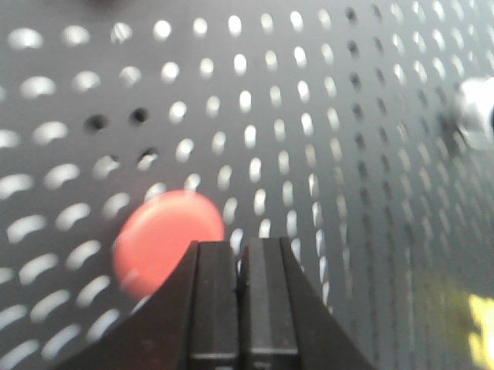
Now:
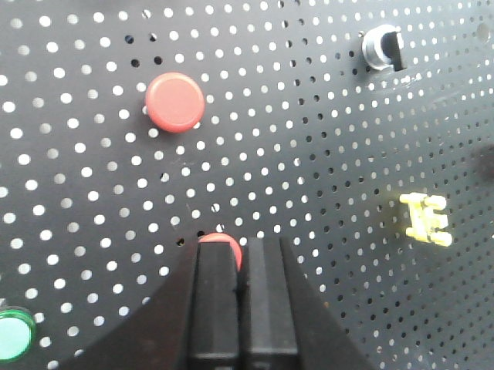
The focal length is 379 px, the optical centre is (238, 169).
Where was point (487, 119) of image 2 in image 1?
out of view
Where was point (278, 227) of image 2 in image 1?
hidden
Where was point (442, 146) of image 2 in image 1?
out of view
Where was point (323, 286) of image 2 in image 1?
out of view
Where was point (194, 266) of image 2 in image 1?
on the gripper
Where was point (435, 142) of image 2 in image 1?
out of view
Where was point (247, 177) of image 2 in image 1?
hidden
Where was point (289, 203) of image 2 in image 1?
hidden
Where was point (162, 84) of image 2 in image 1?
[155, 212]
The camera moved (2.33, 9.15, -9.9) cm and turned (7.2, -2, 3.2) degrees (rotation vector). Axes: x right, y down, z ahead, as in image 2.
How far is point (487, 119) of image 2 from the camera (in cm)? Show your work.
In image 1: out of view, so can't triangulate
Estimated depth ≈ 44.0 cm
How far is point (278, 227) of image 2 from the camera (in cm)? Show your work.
In image 1: hidden, so can't triangulate
Estimated depth ≈ 31.4 cm
